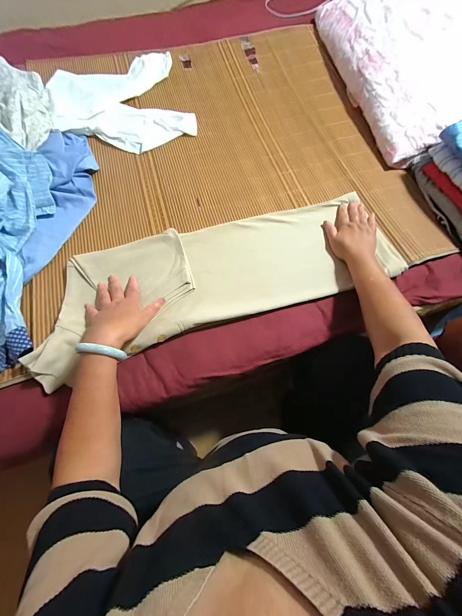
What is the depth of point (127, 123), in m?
0.677
